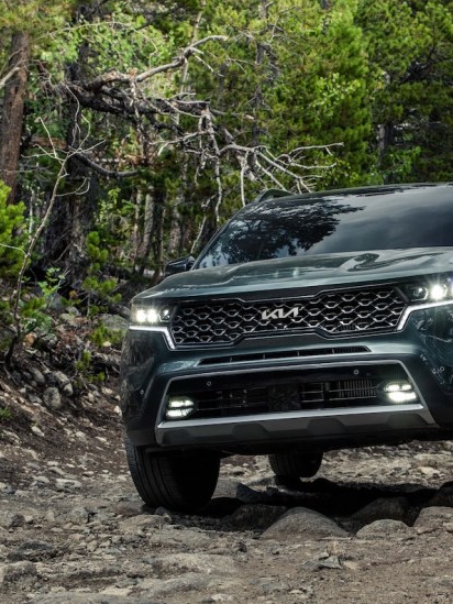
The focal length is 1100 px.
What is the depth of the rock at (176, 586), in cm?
475.4
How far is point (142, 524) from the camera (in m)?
6.52
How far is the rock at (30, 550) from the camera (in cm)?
567.4
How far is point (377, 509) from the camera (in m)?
6.97
